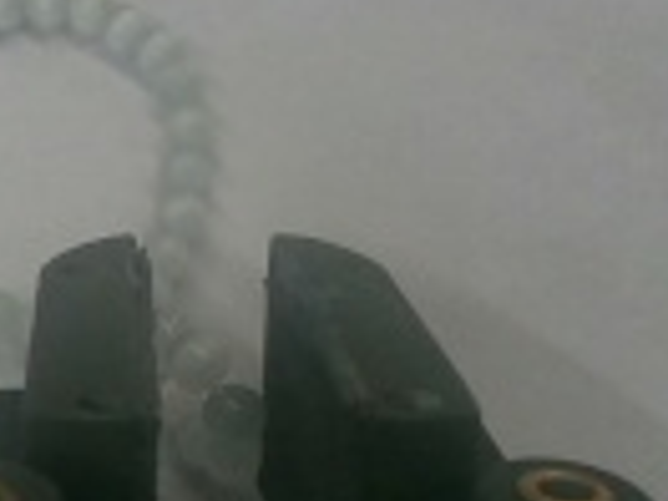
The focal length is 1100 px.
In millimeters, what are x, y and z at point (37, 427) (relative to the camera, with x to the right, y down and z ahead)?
(-21, 13, 75)

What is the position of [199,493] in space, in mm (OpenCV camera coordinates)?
(-13, 24, 105)

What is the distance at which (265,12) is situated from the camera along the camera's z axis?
5.48 inches

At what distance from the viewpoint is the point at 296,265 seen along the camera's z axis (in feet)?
0.326

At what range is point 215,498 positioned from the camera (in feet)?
0.356

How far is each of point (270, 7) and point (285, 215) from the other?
2.9 centimetres

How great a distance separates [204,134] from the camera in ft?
0.428

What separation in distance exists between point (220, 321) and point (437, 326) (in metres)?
0.023

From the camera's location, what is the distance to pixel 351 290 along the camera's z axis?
9.6 centimetres

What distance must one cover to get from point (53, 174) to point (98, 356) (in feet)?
0.162

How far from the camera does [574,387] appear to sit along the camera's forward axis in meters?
0.118

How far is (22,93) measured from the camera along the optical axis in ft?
0.436

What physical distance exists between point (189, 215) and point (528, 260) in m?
0.037

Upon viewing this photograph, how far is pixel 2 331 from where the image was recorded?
11.8cm

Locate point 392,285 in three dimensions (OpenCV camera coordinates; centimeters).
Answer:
(0.5, 0.3, 9.8)

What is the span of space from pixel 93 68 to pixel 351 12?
3.2 centimetres

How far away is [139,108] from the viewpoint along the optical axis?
13.2 cm

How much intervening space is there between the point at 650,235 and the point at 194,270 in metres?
0.049
